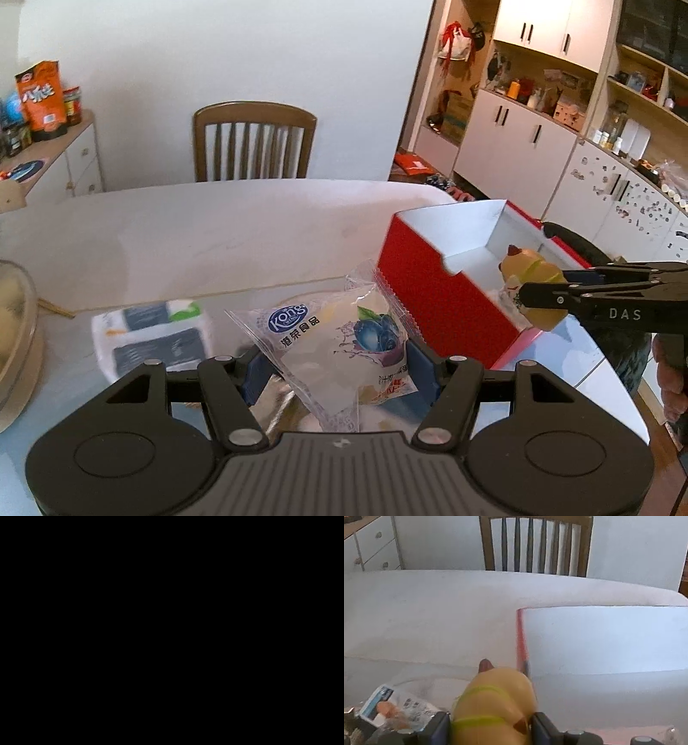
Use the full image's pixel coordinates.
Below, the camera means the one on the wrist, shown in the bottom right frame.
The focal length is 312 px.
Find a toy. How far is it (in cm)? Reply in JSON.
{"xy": [495, 737], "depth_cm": 11.9}
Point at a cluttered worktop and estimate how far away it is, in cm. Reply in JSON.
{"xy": [424, 607], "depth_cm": 56.8}
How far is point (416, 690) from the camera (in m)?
0.408
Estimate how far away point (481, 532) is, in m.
1.216
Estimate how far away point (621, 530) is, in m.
1.131
